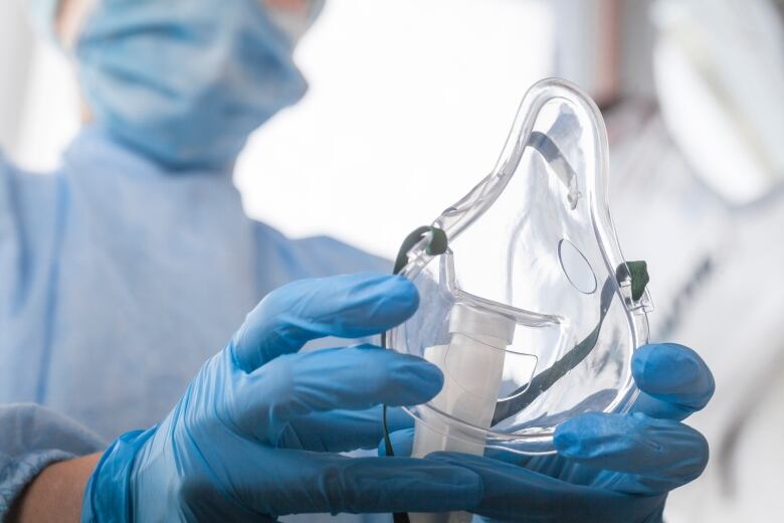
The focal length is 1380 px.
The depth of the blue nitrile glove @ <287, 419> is 0.544 metres.
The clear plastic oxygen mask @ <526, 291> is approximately 0.107 metres in width.
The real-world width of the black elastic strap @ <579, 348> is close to 0.007 metres.
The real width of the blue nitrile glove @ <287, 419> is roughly 0.083 metres.
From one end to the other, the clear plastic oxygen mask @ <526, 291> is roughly 0.155 metres.
